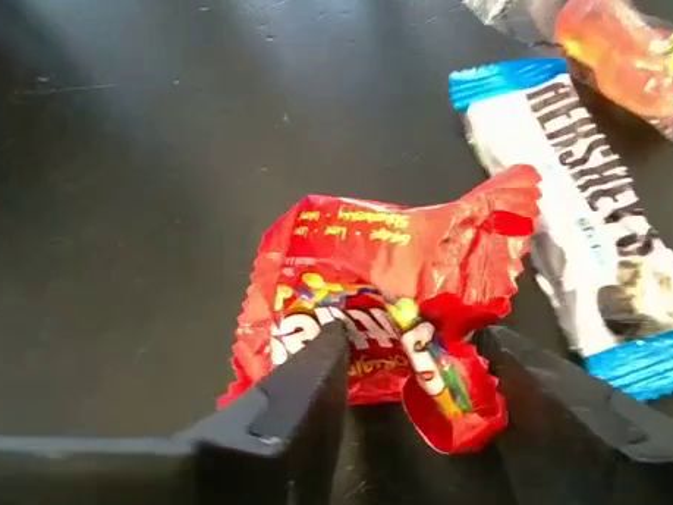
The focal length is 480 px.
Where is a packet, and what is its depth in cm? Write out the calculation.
Pixel: (656, 338)
Opposite edges: (534, 262), (635, 194)
Apparent size = sqrt((635 - 534)^2 + (262 - 194)^2) = 122 px
Physical size ≈ 2.7 cm
Distance from the camera = focal length * physical size / apparent size = 480 * 2.7 / 122 = 10.6 cm
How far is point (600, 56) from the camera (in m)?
0.116
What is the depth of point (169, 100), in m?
0.162
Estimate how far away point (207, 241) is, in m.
0.140
